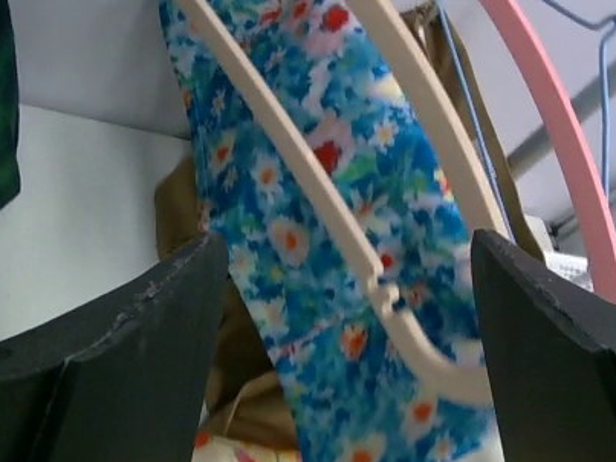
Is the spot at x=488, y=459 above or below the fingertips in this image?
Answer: below
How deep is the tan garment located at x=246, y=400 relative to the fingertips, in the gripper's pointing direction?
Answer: 9.6 centimeters
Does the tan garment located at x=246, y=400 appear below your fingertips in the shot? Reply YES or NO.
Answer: YES
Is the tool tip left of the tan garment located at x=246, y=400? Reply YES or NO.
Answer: NO
